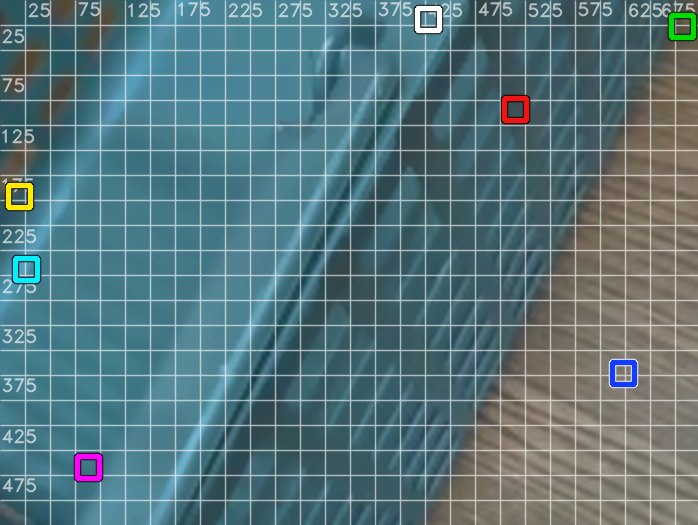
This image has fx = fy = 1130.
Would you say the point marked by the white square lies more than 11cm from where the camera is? yes
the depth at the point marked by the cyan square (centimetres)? 52.4cm
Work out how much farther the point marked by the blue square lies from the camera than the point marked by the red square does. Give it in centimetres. 14.3cm
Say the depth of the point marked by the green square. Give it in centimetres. 49.1cm
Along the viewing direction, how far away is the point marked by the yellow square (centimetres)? 52.2cm
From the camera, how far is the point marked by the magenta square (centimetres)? 48.5cm
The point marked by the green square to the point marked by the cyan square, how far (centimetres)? 30.8cm
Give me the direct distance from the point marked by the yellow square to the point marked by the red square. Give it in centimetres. 28.9cm
